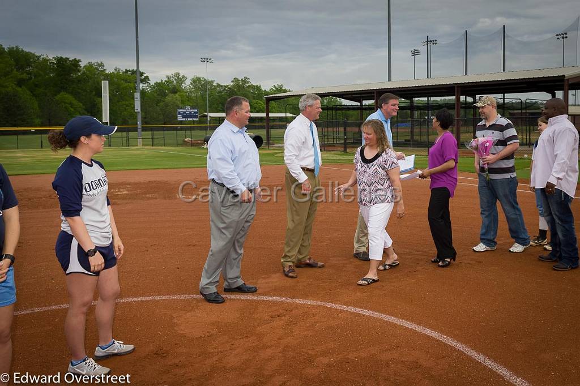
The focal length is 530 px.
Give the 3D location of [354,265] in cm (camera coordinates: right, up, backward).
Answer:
(93, -104, -755)

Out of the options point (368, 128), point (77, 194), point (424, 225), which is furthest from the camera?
point (424, 225)

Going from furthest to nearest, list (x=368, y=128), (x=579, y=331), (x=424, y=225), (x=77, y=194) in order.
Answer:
1. (x=424, y=225)
2. (x=368, y=128)
3. (x=579, y=331)
4. (x=77, y=194)

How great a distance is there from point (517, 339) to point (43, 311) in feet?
16.1

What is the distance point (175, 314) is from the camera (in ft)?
18.4

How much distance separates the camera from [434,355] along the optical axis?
4539 mm

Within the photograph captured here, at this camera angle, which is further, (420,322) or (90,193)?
(420,322)

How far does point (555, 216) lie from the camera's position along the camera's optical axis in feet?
23.1

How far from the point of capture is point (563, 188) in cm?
691

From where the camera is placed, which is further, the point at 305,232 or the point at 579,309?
the point at 305,232

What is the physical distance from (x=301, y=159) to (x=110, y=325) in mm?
3470

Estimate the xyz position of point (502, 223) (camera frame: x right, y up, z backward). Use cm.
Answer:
(409, -58, -1012)

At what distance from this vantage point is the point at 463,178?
17.4 meters

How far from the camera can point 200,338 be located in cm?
500

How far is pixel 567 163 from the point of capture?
22.4ft

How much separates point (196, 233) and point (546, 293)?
6.00m

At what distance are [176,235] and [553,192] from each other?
6.22m

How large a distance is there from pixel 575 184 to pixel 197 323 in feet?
17.4

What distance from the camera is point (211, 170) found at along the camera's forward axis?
5969 millimetres

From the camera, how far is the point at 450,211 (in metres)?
11.5

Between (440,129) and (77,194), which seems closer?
(77,194)

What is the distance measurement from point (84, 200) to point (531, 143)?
108 ft

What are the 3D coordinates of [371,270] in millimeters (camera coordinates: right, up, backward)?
(1026, -976, -6633)
